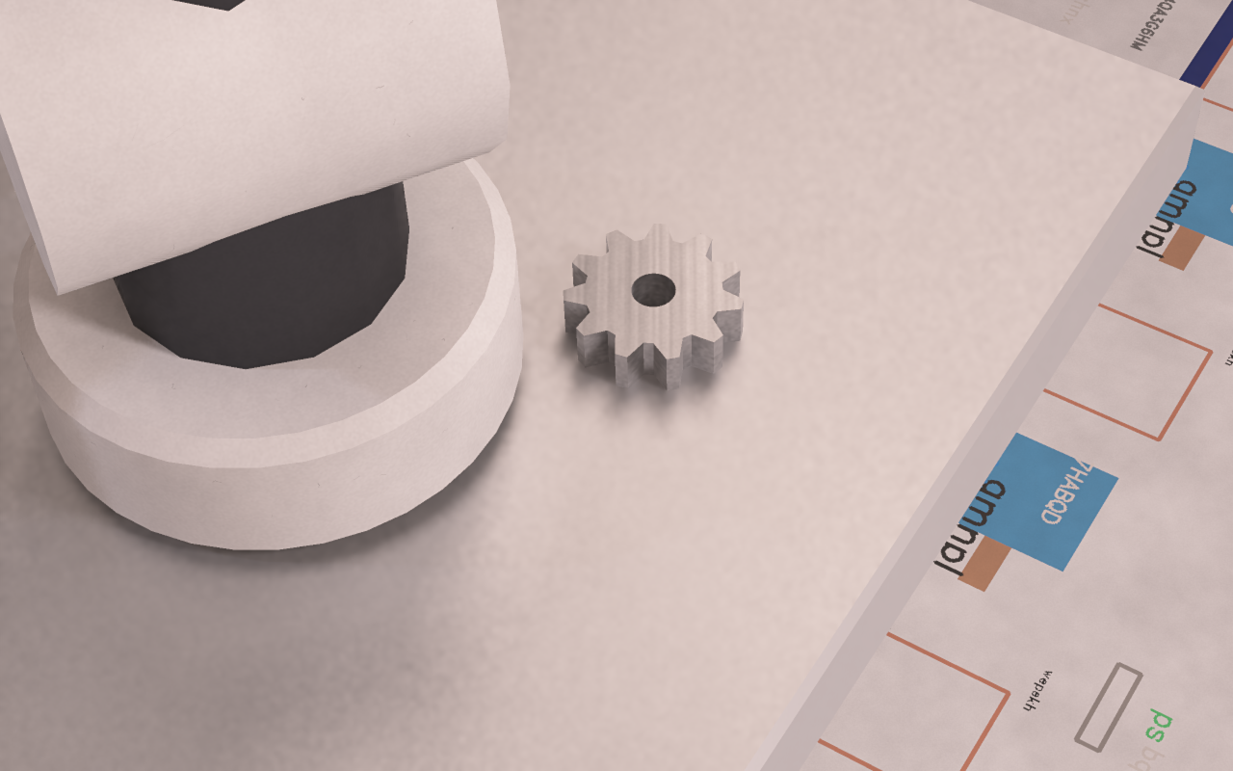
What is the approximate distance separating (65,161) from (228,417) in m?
0.077

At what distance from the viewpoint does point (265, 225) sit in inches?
16.22

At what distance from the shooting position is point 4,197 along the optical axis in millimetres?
520

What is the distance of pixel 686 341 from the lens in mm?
477

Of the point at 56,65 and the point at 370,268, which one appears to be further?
the point at 370,268

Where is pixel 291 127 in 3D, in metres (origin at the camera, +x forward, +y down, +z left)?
(0.385, -0.044, 0.055)

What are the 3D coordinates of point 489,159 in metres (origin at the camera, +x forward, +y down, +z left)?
(0.524, -0.052, 0.029)

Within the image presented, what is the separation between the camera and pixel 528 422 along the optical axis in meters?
0.476

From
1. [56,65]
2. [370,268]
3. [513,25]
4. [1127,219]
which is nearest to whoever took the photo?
[56,65]

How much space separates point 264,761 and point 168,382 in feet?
0.246

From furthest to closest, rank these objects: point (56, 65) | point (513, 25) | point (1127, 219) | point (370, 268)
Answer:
1. point (513, 25)
2. point (1127, 219)
3. point (370, 268)
4. point (56, 65)

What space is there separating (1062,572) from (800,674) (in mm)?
816

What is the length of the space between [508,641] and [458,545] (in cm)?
2.5

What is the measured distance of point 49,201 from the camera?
0.375 m

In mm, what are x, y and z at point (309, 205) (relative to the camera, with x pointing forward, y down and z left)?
(408, -32, 55)

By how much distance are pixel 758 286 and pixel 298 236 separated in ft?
0.395

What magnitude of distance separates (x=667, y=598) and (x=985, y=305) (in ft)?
0.336

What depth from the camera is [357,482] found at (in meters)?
0.442

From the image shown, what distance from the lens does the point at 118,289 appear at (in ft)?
1.490

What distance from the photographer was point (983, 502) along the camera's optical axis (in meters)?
1.254

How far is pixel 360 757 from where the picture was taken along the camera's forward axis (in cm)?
42.7
